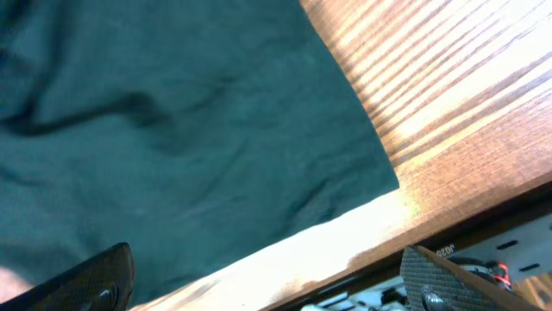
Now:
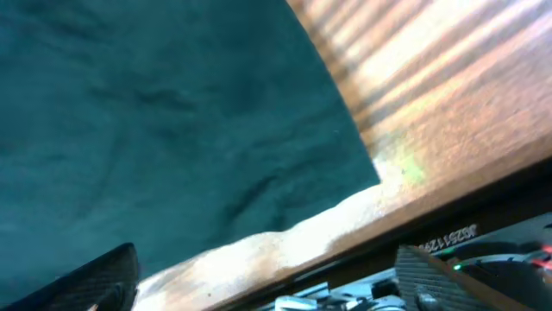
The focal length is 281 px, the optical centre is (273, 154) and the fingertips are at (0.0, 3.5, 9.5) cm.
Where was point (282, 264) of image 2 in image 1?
[310, 278]
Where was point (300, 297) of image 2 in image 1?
[323, 307]
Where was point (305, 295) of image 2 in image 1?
[327, 306]
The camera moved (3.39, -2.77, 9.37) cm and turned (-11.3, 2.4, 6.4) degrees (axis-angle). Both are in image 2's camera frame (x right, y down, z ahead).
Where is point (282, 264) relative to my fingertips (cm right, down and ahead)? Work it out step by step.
Same point in image 1: (310, 278)
Lens distortion: small
Corrected for the turn = (310, 278) rotated by (11.3, -2.4, -6.4) degrees = (306, 212)
Disparity in y = 212 - 264 = -52 px
Pixels from centre = 212 - 154 = 58 px
Depth = (focal length · move down - pixels from centre · move ahead) / disparity = (281 · (-2.77) - 58 · 9.37) / (-52) = (-778.37 - 543.46) / (-52) = -1321.83 / (-52) = 25.4 cm
Right of the camera = (x - centre x) · depth / focal length = (282 - 273) · 25.4 / 281 = 0.8 cm
Down from the camera = (y - centre y) · depth / focal length = (264 - 154) · 25.4 / 281 = 9.9 cm
From the fingertips = (right, down, depth) - fingertips = (0.8, 9.9, 25.4) - (0.0, 3.5, 9.5) = (0.8, 6.4, 15.9) cm
Is that point where the fingertips would close? no
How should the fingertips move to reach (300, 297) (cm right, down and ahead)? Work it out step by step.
Same point in image 1: (323, 307)
Lens distortion: small
Corrected for the turn = (323, 307) rotated by (11.3, -2.4, -6.4) degrees = (320, 235)
Disparity in y = 235 - 297 = -62 px
Pixels from centre = 235 - 154 = 81 px
Depth = (focal length · move down - pixels from centre · move ahead) / disparity = (281 · (-2.77) - 81 · 9.37) / (-62) = (-778.37 - 758.97) / (-62) = -1537.34 / (-62) = 24.8 cm
Right of the camera = (x - centre x) · depth / focal length = (300 - 273) · 24.8 / 281 = 2.4 cm
Down from the camera = (y - centre y) · depth / focal length = (297 - 154) · 24.8 / 281 = 12.6 cm
From the fingertips = (right, down, depth) - fingertips = (2.4, 12.6, 24.8) - (0.0, 3.5, 9.5) = (2.4, 9.1, 15.3) cm
Is that point where the fingertips would close? no
